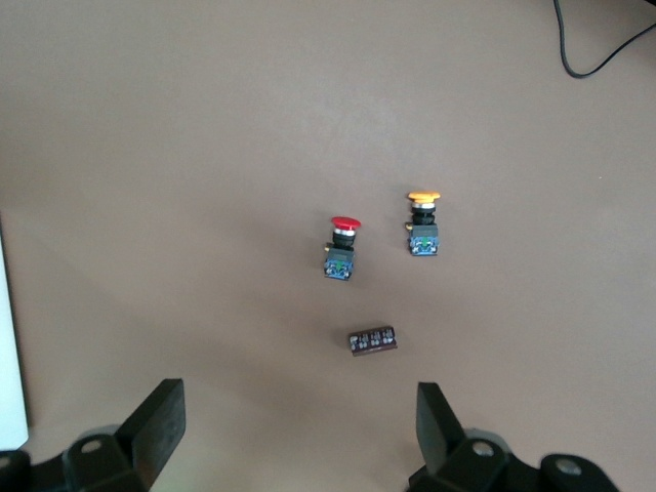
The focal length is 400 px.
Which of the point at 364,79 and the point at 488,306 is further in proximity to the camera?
the point at 488,306

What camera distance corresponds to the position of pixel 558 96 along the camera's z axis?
0.490m

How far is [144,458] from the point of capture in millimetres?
118

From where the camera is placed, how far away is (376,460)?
0.587 metres

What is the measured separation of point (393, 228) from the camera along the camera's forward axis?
20.82 inches

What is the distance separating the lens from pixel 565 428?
1.849 ft

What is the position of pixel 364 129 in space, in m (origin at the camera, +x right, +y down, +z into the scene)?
(0.043, -0.151, 0.509)

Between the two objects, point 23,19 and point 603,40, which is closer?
point 603,40

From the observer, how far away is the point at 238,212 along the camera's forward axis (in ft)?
1.757

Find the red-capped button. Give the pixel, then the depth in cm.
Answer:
[341,250], 50.8 cm

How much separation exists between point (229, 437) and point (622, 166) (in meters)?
0.659

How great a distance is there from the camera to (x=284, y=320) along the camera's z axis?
0.558 metres

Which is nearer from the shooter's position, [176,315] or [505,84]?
[505,84]

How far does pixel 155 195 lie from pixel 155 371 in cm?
25.9

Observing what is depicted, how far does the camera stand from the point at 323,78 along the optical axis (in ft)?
1.642

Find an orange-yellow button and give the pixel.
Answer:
[422, 227]

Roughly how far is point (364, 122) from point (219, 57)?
202 millimetres

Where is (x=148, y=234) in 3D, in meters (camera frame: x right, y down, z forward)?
(-0.252, -0.019, 0.547)

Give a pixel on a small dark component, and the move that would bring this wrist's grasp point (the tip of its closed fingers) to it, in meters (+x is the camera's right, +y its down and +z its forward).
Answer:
[371, 341], offset (0.066, 0.067, 0.369)

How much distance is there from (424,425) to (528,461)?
0.563 meters
